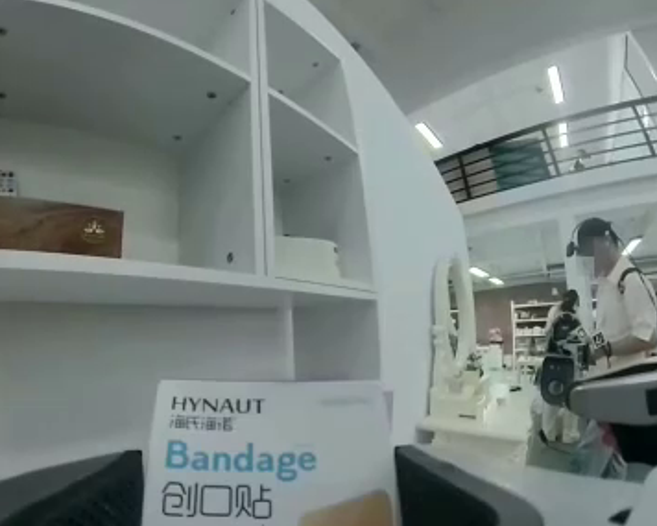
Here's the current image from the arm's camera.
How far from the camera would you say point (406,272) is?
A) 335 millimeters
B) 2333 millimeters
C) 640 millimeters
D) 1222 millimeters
D
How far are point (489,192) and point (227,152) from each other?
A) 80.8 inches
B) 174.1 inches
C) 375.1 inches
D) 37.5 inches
B
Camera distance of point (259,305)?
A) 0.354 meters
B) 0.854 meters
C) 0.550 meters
C
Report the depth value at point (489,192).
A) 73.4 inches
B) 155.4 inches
B
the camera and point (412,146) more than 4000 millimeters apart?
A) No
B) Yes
A
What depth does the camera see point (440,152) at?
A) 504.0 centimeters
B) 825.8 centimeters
A
